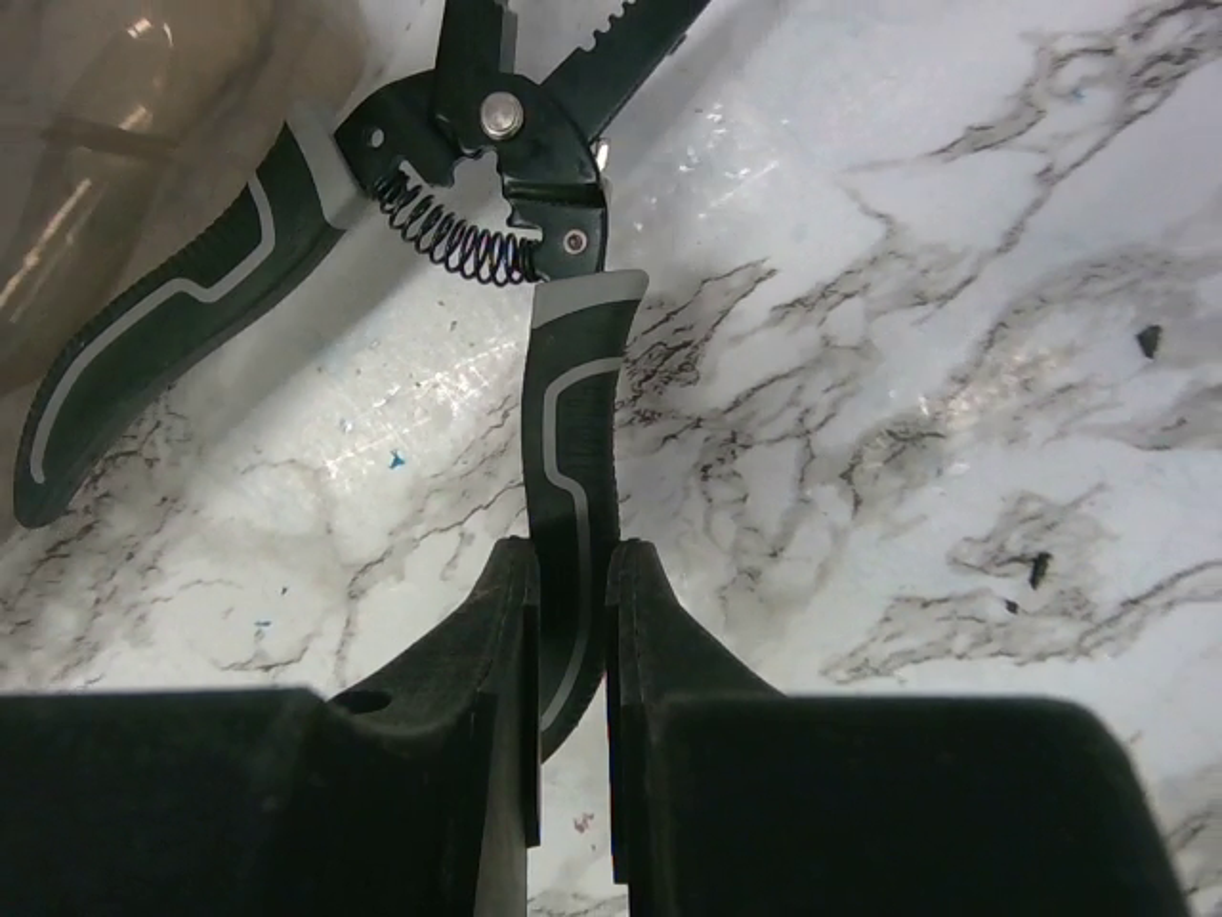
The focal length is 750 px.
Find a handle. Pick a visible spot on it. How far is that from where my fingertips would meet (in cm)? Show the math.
Where the fingertips would meet: pixel (585, 562), depth ≈ 14.9 cm
Handle: pixel (583, 314), depth ≈ 13.3 cm
Ahead = object depth - fingertip depth = 13.3 - 14.9 = -1.6 cm
Right of the fingertips ≈ 0.0 cm
Down from the fingertips ≈ -4.6 cm
Distance = sqrt(ahead^2 + right^2 + down^2) = sqrt((-1.6)^2 + 0.0^2 + (-4.6)^2) = 4.9 cm
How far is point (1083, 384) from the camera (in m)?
0.16
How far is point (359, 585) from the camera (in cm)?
20.0
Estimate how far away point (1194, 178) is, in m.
0.15
